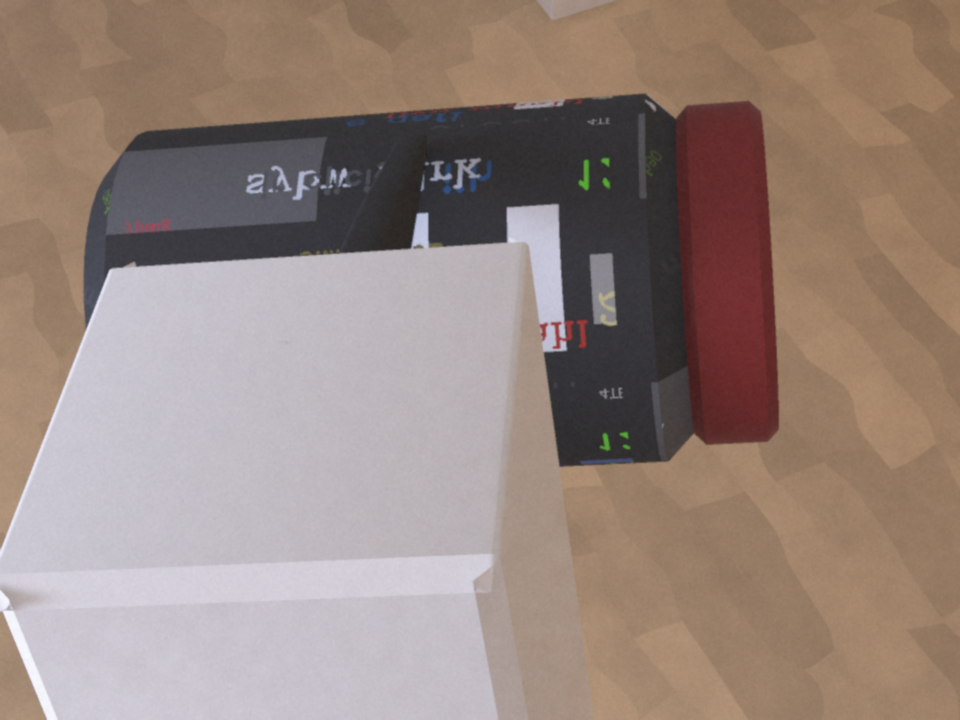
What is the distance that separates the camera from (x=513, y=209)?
0.31 metres

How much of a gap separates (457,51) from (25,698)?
0.91m

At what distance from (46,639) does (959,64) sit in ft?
6.82

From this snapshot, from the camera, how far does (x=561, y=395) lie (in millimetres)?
313

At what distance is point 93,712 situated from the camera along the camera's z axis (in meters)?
0.21

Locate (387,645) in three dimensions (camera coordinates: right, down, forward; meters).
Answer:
(-0.010, 0.030, 0.196)

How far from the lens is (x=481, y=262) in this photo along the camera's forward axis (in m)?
0.23

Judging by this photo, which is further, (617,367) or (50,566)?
(617,367)

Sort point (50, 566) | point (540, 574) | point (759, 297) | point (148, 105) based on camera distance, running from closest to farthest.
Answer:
point (50, 566) → point (540, 574) → point (759, 297) → point (148, 105)

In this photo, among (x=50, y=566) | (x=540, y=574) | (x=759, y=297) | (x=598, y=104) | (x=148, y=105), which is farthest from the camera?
(x=148, y=105)

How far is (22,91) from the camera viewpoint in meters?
2.06

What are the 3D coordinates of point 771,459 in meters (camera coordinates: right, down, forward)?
(0.282, 0.096, 1.794)

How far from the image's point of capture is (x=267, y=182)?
12.59 inches

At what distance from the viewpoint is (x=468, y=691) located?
20.0 cm

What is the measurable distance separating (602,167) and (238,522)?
13.0 centimetres

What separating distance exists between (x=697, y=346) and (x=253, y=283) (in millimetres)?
99

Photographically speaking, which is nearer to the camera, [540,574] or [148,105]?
[540,574]

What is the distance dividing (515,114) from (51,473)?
13.9cm

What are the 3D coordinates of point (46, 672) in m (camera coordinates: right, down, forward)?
(-0.047, 0.034, 0.203)

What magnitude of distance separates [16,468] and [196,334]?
62.19 inches

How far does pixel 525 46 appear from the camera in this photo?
2.14 m

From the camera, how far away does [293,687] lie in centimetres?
20.2

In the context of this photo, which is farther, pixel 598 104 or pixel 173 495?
pixel 598 104
